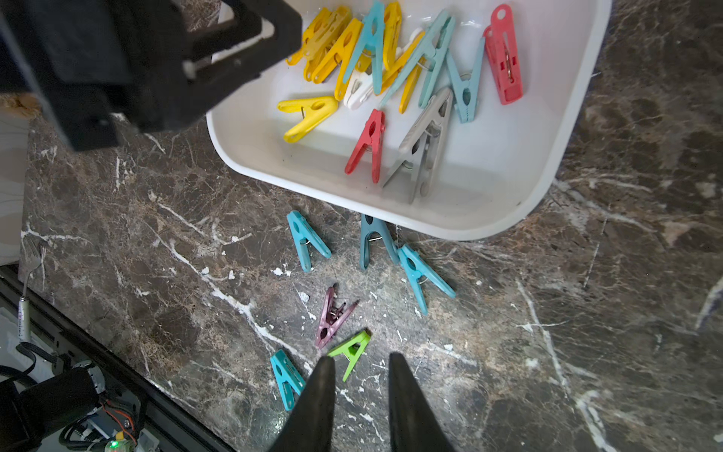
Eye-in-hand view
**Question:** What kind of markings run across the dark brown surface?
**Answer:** It has pale, whitish veins running across it, like marble.

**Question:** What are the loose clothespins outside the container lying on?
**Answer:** They are lying on a dark, marble-patterned surface.

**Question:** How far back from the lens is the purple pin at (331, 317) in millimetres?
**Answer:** 243

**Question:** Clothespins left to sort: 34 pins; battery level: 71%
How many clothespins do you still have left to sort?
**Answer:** 34 pins

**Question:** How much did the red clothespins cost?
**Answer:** I can't tell the price of the red clothespins from a photo.

